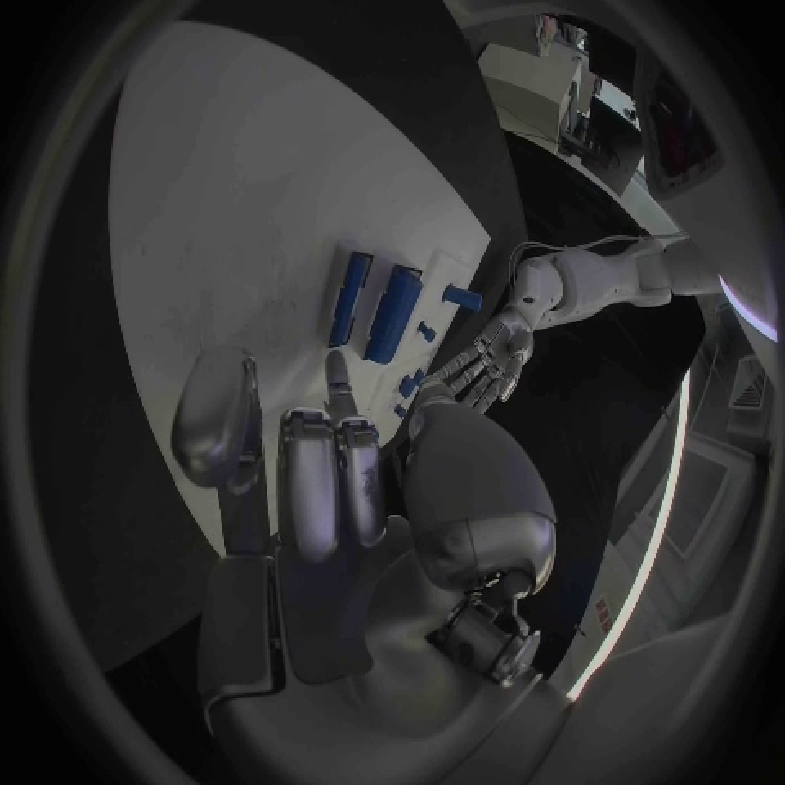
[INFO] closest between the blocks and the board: the board
